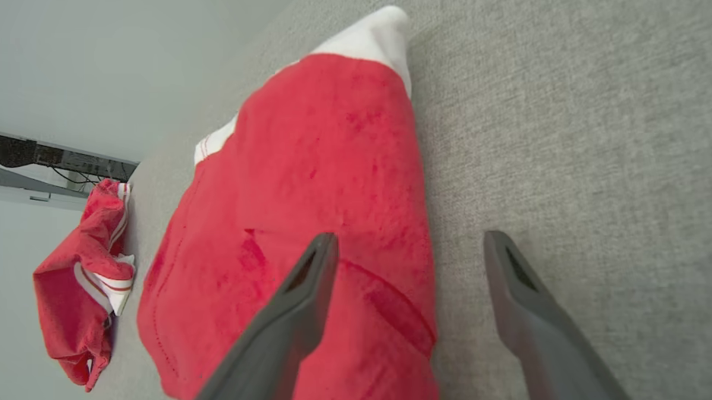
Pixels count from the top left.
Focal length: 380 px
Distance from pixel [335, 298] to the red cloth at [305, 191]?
roughly 3.7 centimeters
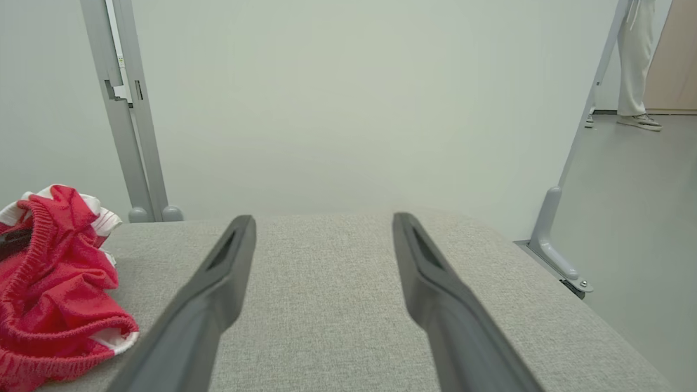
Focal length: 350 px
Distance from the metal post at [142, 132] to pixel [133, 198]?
roughly 15.1 centimeters
